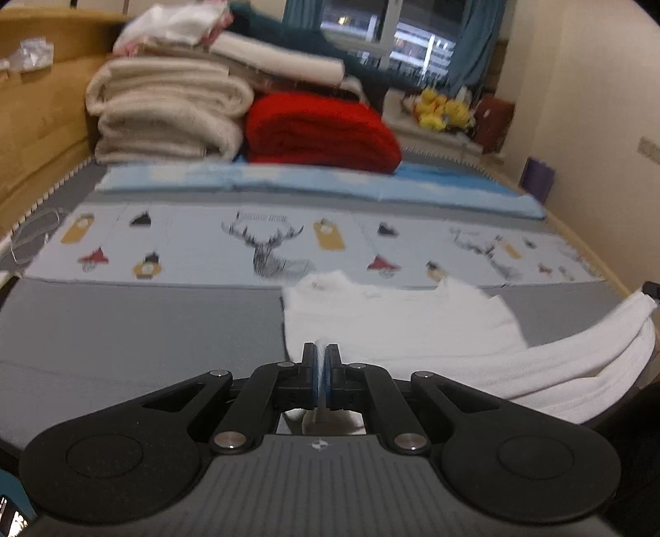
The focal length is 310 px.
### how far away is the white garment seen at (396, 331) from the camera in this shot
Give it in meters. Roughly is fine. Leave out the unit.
0.51

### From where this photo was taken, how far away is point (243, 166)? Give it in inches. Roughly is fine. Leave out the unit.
36

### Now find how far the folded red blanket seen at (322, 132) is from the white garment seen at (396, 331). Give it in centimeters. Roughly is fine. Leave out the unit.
73

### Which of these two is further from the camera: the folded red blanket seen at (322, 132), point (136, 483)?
folded red blanket seen at (322, 132)

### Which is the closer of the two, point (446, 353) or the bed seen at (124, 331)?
bed seen at (124, 331)

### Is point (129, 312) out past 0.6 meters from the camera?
nope

